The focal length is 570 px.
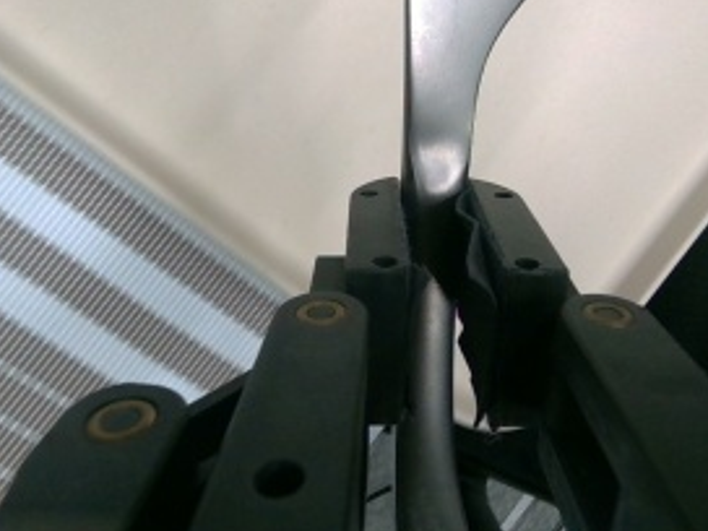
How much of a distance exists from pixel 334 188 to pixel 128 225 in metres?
0.059

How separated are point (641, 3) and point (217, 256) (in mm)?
161

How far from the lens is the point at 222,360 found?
0.174m

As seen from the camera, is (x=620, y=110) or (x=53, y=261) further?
(x=620, y=110)

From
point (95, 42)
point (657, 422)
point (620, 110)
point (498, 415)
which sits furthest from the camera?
point (620, 110)

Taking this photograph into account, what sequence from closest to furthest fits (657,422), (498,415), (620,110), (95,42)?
1. (657,422)
2. (498,415)
3. (95,42)
4. (620,110)

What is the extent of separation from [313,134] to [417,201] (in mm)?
76

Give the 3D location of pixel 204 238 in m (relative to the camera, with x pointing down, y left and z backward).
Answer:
(-0.008, 0.043, -0.167)

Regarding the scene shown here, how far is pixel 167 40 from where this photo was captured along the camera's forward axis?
0.153 metres

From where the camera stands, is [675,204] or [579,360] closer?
[579,360]

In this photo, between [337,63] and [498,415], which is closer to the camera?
[498,415]

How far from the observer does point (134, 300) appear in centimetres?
16.5

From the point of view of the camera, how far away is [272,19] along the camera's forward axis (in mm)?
158

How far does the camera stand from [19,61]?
146mm

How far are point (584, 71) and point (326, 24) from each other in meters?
0.086

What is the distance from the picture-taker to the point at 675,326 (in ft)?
0.676

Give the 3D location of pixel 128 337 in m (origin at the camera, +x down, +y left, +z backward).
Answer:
(0.021, 0.064, -0.167)

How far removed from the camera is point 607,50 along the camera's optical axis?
181 millimetres

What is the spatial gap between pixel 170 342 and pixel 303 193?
5.8cm

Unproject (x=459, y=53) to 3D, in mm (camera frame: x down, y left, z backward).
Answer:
(-35, -18, -92)

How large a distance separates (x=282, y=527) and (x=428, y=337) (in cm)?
5.3

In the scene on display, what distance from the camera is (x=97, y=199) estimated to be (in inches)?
6.25

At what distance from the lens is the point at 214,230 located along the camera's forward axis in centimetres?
16.5
